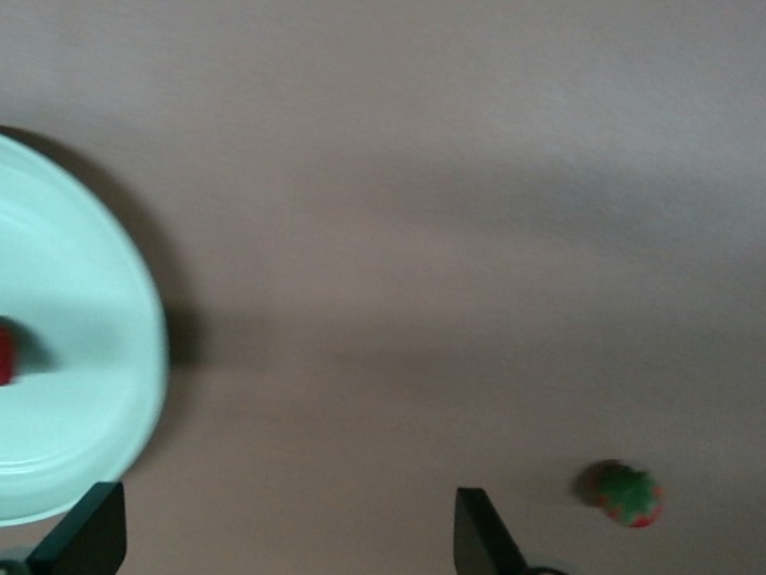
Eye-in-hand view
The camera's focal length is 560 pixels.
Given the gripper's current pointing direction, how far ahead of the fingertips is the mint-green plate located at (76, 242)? Approx. 10 cm.
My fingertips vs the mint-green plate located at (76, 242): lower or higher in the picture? Lower.
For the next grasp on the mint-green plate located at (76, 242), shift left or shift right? Left.
